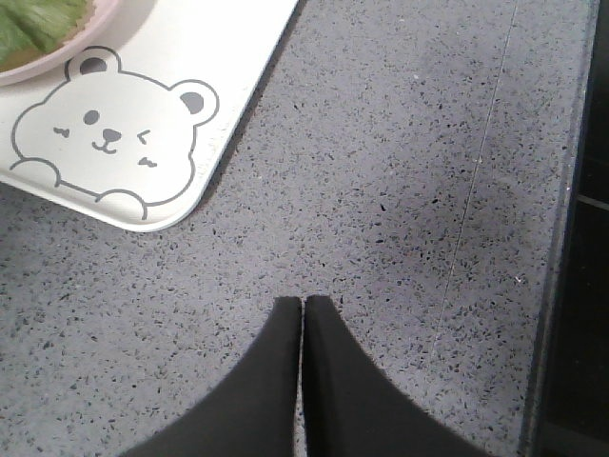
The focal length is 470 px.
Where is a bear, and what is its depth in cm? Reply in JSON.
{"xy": [126, 142], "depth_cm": 29.1}
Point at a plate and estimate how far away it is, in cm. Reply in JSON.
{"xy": [55, 59], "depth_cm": 28.4}
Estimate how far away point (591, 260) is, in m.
0.280
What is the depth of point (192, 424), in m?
0.064
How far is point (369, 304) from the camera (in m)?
0.267
